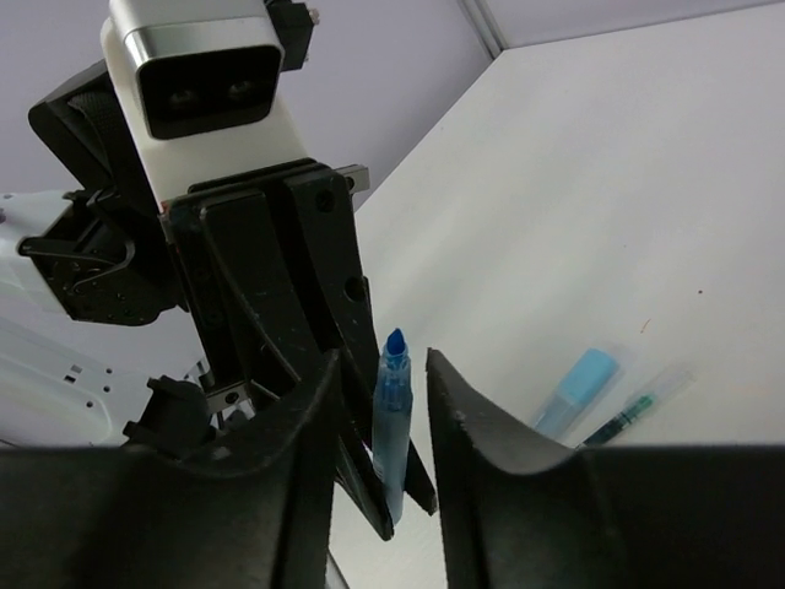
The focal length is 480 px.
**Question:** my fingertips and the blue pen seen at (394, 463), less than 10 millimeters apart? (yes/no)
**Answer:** no

